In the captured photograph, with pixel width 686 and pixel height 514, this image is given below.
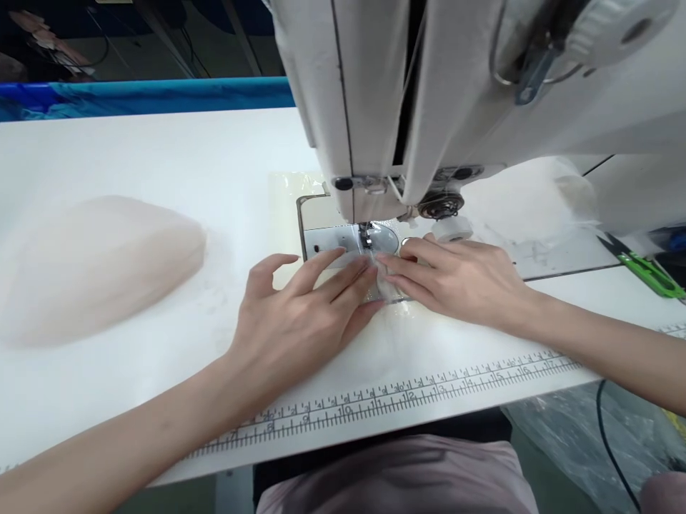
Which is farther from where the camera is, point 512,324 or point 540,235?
point 540,235

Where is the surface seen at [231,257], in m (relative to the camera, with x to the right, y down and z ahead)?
(-0.113, 0.001, 0.257)

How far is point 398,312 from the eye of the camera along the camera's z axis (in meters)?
0.205

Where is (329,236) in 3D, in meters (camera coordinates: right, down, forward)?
(-0.013, -0.030, 0.253)

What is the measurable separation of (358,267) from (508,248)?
0.169 m

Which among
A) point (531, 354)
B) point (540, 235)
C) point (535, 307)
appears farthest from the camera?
point (540, 235)

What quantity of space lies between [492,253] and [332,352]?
15.9 cm

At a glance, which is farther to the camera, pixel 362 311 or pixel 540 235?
pixel 540 235

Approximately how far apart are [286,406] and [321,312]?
110mm

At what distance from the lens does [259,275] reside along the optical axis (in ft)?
0.557

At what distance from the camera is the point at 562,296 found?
0.191 metres

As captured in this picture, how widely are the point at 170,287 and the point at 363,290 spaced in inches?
6.78

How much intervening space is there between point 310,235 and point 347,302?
117 mm

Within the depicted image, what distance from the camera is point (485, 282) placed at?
6.11 inches

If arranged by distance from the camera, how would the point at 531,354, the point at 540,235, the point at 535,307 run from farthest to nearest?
the point at 540,235
the point at 531,354
the point at 535,307

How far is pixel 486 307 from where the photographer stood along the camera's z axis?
15.8 centimetres

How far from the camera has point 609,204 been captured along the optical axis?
20.6 cm

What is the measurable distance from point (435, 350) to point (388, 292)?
7.7 cm

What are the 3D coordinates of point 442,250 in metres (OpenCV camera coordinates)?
(0.078, -0.007, 0.169)

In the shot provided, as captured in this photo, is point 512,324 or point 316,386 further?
point 316,386

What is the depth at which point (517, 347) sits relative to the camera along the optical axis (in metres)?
0.182

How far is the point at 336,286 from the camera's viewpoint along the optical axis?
0.626ft

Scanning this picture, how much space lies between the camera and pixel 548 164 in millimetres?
261
